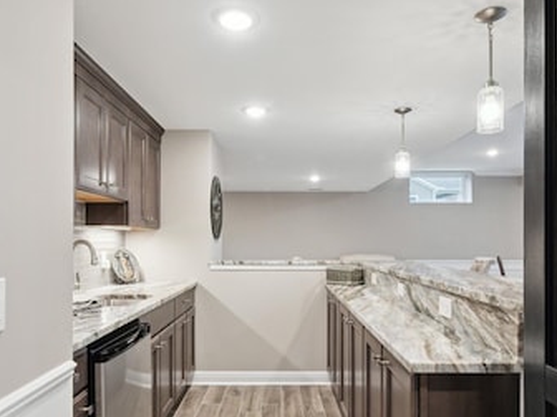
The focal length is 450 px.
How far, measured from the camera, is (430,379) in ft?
4.63

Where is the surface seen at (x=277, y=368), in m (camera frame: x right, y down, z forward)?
(-0.01, 1.50, 4.14)

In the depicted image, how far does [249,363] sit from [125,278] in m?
1.38

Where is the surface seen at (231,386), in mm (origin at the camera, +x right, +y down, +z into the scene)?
(-436, 1636, 4018)

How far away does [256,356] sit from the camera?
4.13m

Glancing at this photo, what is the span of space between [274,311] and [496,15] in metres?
2.92

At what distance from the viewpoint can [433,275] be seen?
95.3 inches

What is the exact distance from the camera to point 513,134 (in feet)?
18.2

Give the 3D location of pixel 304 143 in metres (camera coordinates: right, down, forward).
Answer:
(0.26, -0.67, 4.89)

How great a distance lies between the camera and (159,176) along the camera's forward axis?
416 cm

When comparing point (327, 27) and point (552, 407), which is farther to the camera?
point (327, 27)

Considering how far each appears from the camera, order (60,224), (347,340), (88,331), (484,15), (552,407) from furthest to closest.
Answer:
(347,340) > (484,15) > (88,331) > (60,224) > (552,407)

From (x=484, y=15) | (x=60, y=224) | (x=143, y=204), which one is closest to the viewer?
(x=60, y=224)

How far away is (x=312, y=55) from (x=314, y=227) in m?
6.64

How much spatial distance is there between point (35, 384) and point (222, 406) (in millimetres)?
2639

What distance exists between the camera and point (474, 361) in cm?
142

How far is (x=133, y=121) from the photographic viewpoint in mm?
3455

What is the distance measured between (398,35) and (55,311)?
2.02m

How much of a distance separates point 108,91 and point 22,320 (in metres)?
2.17

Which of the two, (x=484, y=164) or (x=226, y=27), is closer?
(x=226, y=27)

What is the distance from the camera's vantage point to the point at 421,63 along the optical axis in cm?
275

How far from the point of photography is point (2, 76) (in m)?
1.07

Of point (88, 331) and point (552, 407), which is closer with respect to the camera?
point (552, 407)
